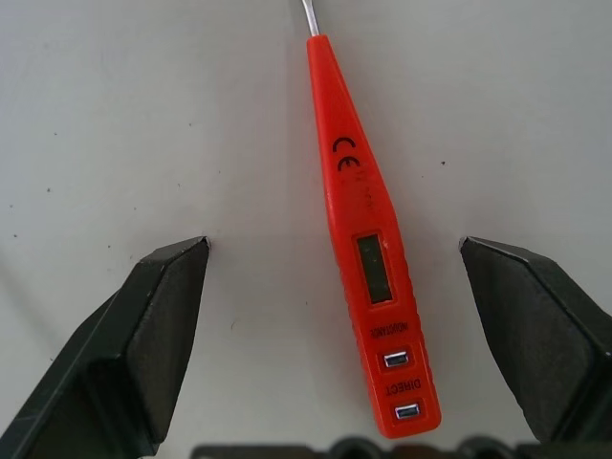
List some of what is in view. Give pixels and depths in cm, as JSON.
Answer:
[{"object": "slim all-red screwdriver", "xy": [368, 252], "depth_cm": 8.9}]

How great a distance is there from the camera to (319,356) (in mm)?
103

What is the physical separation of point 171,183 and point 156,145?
0.010m

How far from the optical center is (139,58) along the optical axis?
0.094 metres

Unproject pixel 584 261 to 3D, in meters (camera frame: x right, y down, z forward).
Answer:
(0.076, 0.008, 0.102)

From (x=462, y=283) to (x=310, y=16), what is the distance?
0.079 metres

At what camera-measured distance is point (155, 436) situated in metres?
0.068

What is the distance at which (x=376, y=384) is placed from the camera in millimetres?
92

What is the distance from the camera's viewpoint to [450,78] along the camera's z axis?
0.312 feet

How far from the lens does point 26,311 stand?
0.104 metres

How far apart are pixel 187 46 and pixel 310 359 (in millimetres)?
87

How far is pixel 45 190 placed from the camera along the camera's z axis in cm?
9.9

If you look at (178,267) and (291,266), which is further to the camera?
(291,266)

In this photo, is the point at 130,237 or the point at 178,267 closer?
the point at 178,267

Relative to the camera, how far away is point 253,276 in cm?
10.1

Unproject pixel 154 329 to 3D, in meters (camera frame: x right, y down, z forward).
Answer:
(-0.027, 0.017, 0.067)

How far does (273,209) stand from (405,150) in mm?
37
